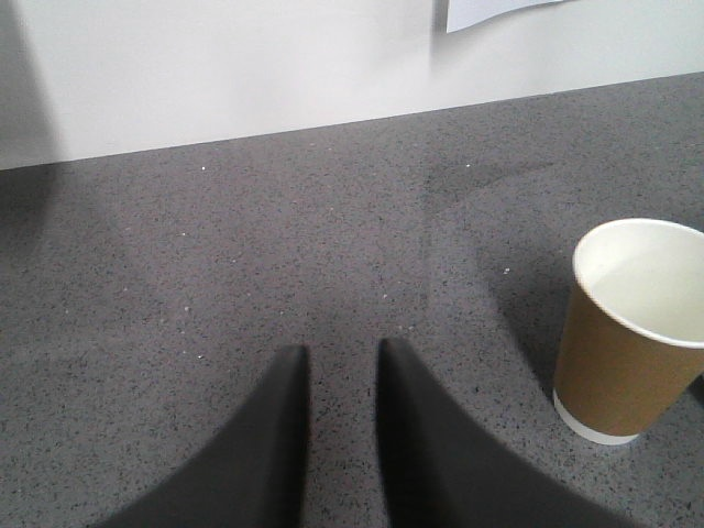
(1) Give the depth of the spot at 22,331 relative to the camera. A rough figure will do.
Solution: 457 mm.
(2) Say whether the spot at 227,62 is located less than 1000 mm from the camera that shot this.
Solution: Yes.
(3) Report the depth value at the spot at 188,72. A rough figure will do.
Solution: 591 mm.
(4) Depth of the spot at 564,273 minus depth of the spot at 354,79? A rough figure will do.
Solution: -166 mm.
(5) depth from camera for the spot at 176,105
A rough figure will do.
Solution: 616 mm.
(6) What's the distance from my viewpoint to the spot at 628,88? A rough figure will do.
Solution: 670 mm.
